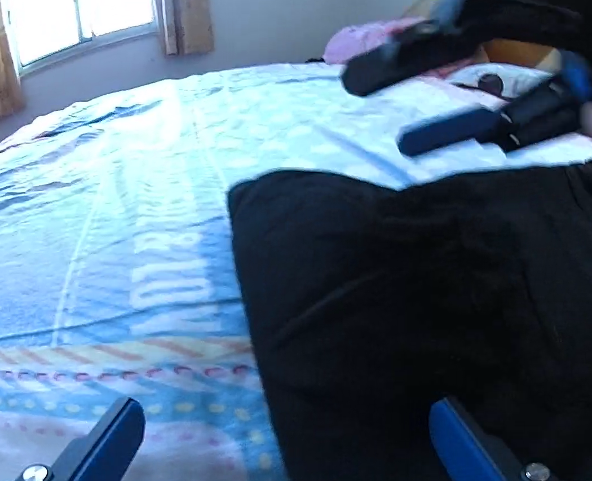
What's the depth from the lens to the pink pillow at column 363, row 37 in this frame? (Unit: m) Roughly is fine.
Roughly 1.21 metres
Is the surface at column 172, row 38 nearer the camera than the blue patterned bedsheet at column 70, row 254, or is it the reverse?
The blue patterned bedsheet at column 70, row 254
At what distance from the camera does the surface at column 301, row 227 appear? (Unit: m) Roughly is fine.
Roughly 0.16 metres
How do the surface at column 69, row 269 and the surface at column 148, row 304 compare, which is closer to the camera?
The surface at column 148, row 304
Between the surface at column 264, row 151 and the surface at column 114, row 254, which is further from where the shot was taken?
The surface at column 264, row 151
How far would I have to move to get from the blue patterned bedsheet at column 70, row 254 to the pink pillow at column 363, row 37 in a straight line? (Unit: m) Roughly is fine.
Roughly 1.38 metres
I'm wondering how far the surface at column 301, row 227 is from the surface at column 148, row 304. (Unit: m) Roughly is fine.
Roughly 0.09 metres
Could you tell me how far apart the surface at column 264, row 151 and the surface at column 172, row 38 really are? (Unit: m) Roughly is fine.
Roughly 1.90 metres
